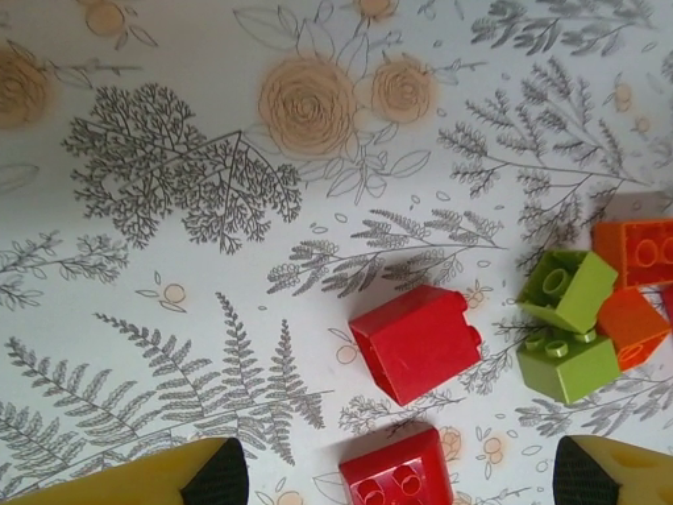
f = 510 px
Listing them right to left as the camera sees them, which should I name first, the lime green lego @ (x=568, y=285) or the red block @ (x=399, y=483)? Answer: the lime green lego
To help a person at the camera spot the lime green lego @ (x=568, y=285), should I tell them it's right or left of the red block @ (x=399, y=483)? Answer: right
